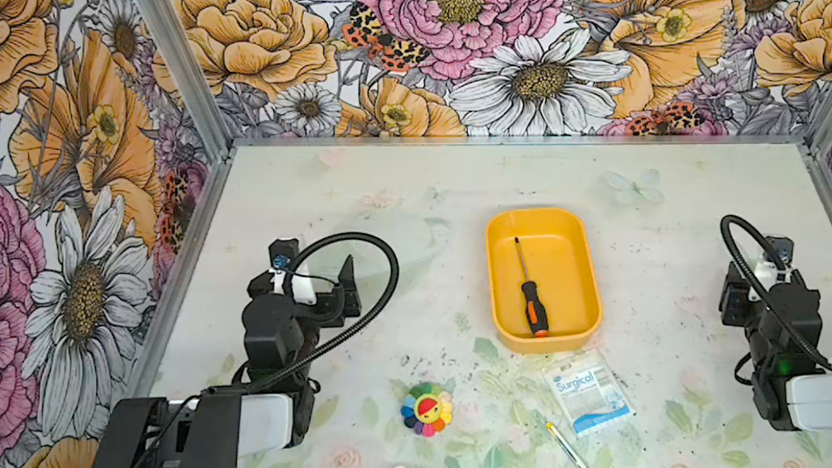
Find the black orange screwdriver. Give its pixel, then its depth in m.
(536, 314), 0.959 m
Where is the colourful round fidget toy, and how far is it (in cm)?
(426, 409), 88.1 cm
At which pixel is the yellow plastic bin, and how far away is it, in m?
(557, 249), 1.076 m
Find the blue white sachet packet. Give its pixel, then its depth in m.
(590, 400), 0.905 m
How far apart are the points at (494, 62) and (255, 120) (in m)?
0.495
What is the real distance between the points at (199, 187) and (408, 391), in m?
0.626
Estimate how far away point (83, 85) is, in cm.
86.3
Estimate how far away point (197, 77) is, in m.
1.128
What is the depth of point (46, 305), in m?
0.796
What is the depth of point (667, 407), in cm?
90.2
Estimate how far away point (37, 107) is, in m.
0.776
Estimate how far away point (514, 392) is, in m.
0.916
